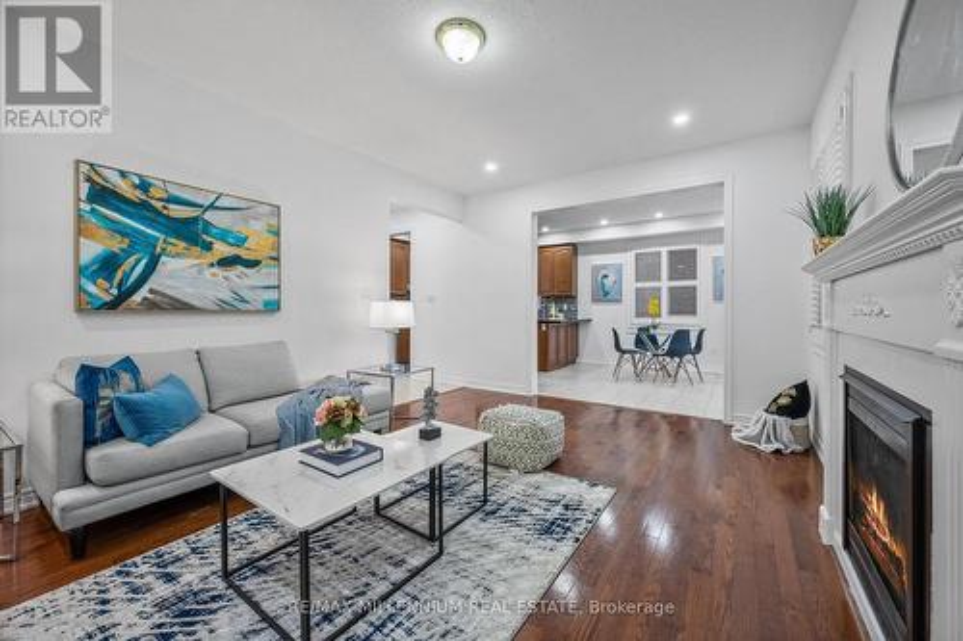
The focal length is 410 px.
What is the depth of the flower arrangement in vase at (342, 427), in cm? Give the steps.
Edges: (338, 395), (338, 452)
Real size ~ 25.0 cm
Size in the image = 452 - 395 = 57 px
Depth = focal length * real size / size in the image = 410 * 25.0 / 57 = 179.8 cm
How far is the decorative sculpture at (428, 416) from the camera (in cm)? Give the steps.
Edges: (430, 386), (429, 441)
Real size ~ 29.9 cm
Size in the image = sqrt((430 - 429)**2 + (441 - 386)**2) = 55 px
Depth = focal length * real size / size in the image = 410 * 29.9 / 55 = 222.9 cm
